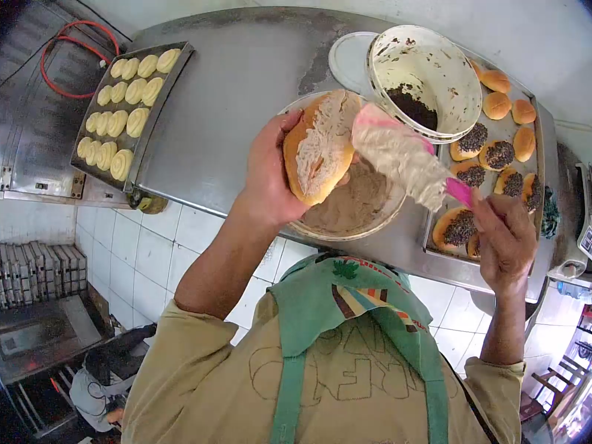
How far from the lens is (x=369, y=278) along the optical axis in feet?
1.10

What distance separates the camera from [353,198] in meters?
0.40

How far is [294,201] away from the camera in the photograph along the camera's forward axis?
24.5 centimetres

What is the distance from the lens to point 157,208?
144.2 centimetres

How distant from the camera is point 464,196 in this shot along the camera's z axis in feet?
0.59

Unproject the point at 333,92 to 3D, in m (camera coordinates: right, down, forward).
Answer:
(0.040, -0.140, 0.216)

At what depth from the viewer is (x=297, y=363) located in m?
0.19

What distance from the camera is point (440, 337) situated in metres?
1.24

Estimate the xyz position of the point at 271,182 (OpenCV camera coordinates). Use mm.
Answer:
(-25, -40, 230)

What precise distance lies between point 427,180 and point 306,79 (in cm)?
42.5

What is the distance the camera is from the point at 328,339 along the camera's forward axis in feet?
0.76

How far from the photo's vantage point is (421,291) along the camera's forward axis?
120.2cm

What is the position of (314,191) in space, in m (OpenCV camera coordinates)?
(0.019, -0.030, 0.226)

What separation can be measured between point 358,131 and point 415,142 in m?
0.06

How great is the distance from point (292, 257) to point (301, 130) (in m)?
1.23
